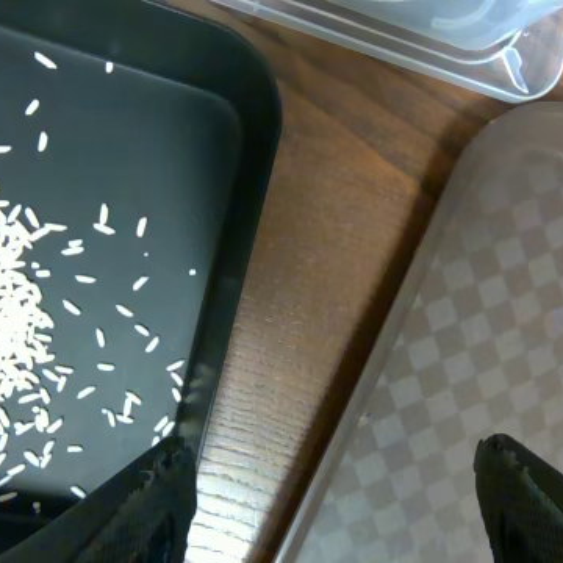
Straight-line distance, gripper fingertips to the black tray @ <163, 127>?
It's 13.6 cm.
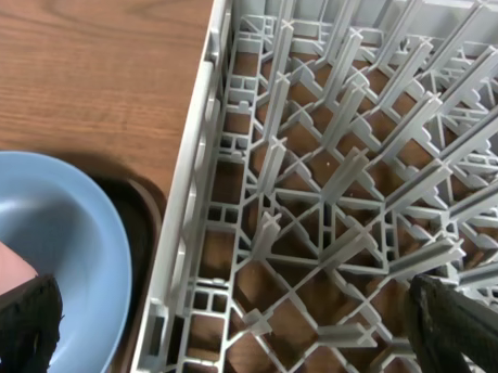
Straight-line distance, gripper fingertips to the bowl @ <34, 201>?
It's 24.7 cm.
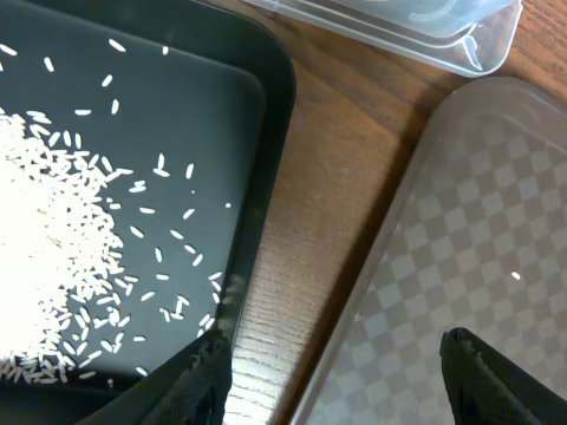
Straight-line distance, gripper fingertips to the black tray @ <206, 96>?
It's 13.5 cm.
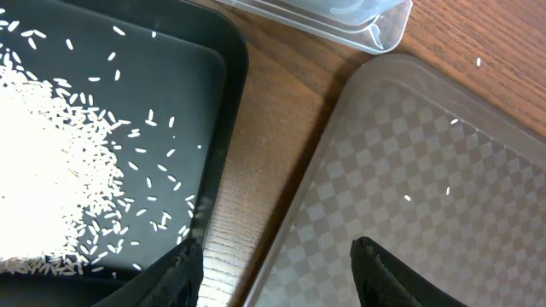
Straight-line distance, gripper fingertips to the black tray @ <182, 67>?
It's 13.6 cm.
